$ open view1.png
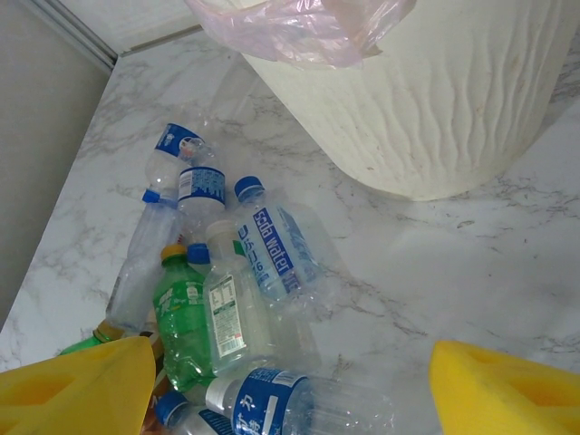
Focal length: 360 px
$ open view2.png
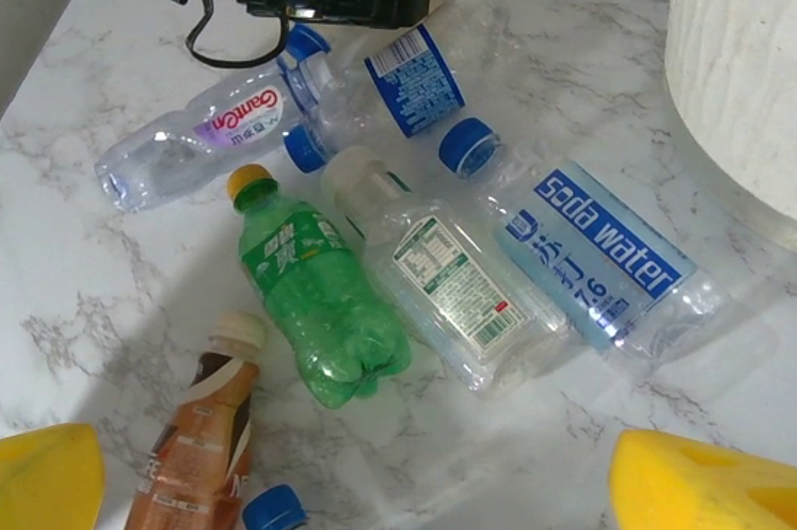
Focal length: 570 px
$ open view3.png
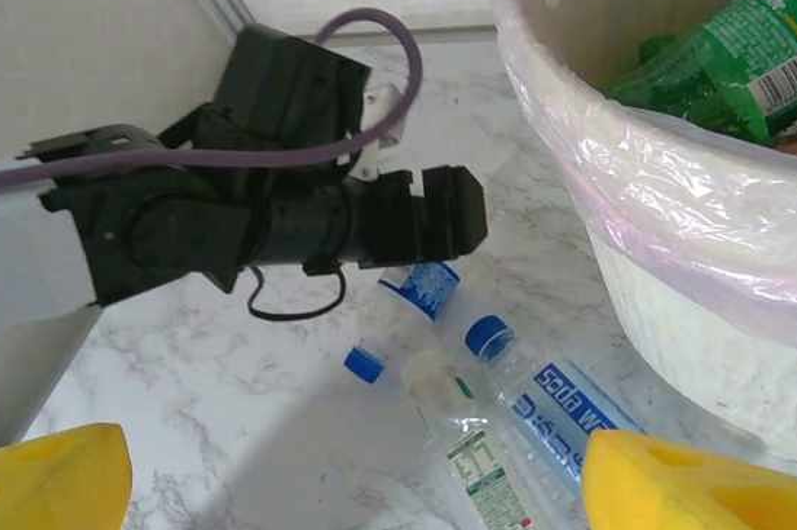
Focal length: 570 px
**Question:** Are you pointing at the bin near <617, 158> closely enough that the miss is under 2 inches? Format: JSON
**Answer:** {"value": false}

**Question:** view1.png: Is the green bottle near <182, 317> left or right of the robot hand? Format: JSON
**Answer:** {"value": "left"}

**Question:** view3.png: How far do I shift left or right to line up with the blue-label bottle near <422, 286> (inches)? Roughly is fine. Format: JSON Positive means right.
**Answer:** {"right_in": 2}

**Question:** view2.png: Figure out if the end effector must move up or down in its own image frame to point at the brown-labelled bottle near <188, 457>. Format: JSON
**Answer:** {"value": "down"}

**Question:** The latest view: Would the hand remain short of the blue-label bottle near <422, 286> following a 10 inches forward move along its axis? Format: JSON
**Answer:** {"value": true}

